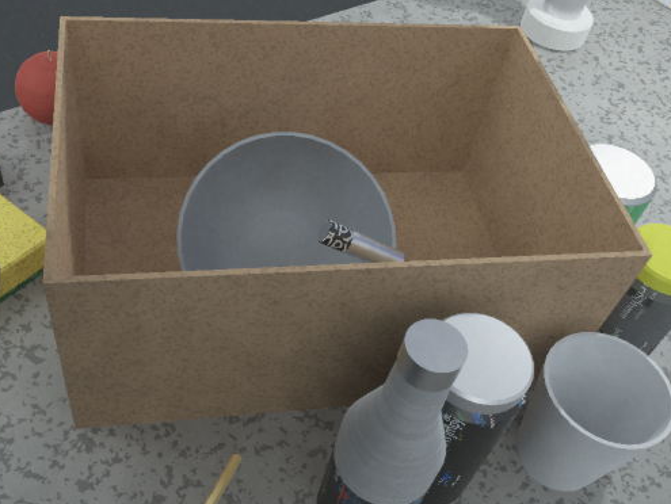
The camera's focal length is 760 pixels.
**For the bottle at (387, 453) and the cup at (599, 403), whose distance to the camera is larger?**
The cup.

**Would you say the battery at (357, 244) sits under 98 centimetres away from the camera?**
Yes.

**Checking: how far is the spot at (586, 110) from my camera right now? Roughly is fine.**
~90 centimetres.

**Which is farther away in this picture, the spot at (92, 346) or the spot at (186, 175)?**
The spot at (186, 175).

**Tell me: the spot at (330, 403) or the spot at (641, 79), which is nearer the camera?**
The spot at (330, 403).

**What's the camera's distance to the spot at (273, 371)? Roughly is fine.**
~53 centimetres.

